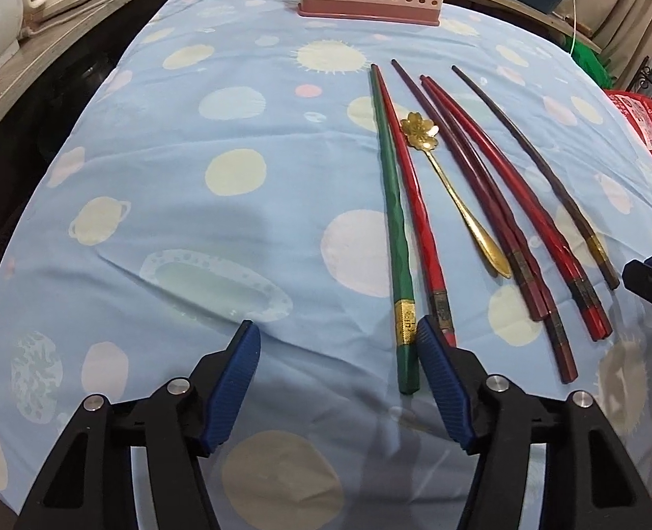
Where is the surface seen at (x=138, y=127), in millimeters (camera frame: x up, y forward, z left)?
(96, 181, 138)

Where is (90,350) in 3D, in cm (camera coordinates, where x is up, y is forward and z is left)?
(-4.3, 11.4, 11.2)

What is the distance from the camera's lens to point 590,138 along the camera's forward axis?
21.6 cm

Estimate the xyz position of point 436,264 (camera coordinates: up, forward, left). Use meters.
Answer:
(0.000, 0.141, -0.052)

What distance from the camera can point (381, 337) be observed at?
0.13m

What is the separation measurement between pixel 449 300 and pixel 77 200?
0.737 ft

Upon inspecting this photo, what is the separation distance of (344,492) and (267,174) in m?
0.16

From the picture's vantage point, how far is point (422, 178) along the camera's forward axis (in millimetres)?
170

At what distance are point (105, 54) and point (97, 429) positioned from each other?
63.9cm

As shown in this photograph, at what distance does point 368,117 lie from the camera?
192 millimetres

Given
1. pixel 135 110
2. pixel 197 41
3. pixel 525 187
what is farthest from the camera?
pixel 197 41

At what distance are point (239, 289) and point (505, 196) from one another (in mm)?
161

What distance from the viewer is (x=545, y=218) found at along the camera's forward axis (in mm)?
158

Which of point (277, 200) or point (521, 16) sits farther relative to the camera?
point (521, 16)

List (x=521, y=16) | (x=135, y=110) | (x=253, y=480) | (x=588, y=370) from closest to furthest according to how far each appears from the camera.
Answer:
(x=253, y=480) < (x=588, y=370) < (x=135, y=110) < (x=521, y=16)

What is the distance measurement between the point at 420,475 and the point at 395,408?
32 mm

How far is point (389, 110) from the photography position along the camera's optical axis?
7.65 inches

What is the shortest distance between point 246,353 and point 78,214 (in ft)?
0.47

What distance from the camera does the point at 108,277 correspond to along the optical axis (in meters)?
0.13

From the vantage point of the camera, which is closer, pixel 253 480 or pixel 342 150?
pixel 253 480

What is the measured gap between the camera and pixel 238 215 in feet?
0.49

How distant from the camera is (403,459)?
0.10m

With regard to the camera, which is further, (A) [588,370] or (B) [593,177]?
(B) [593,177]
